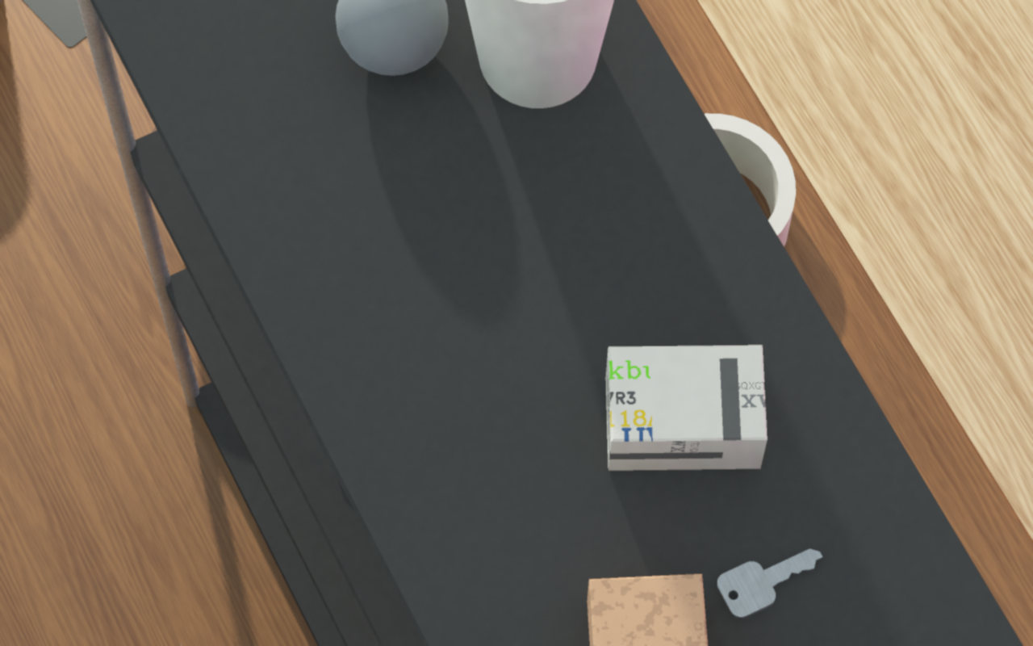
Give me the depth of the key at (x=760, y=582).
116cm
From the viewpoint of this shot, is the box at (x=685, y=408) under 60cm away? (Y/N)
N
Please tell me the depth of the spot at (x=495, y=66) as seen from the camera.
122cm
Tell me which of the spot at (x=622, y=279) and the spot at (x=983, y=375) is more distant from the lens.
the spot at (x=983, y=375)
Checking: how far is the spot at (x=72, y=0) from my camera right now?
183cm
From the camera, how far is the spot at (x=468, y=569)?
117cm
Which one's further back, the spot at (x=722, y=120) or the spot at (x=270, y=119)?
the spot at (x=722, y=120)
Now find how far the key at (x=760, y=582) is from the spot at (x=622, y=279).
14cm
